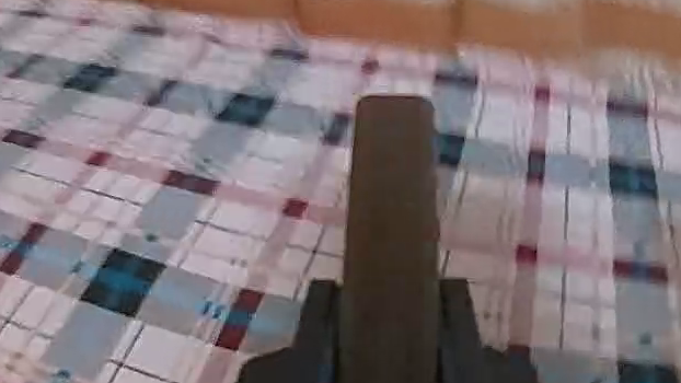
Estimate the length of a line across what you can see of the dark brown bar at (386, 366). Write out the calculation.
True span ~ 1.6 cm
Endpoints: (337, 365), (437, 368)
Span in the image = sqrt((437 - 337)**2 + (368 - 365)**2) = 100 px
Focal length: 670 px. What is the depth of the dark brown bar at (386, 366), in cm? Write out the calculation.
Distance from the camera = focal length * true span / span in the image = 670 * 1.6 / 100 = 10.7 cm
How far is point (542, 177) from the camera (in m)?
0.27
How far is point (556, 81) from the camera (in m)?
0.33
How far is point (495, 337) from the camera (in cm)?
19.9
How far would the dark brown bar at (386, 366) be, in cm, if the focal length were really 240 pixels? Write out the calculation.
Distance from the camera = focal length * true span / span in the image = 240 * 1.6 / 100 = 3.8 cm
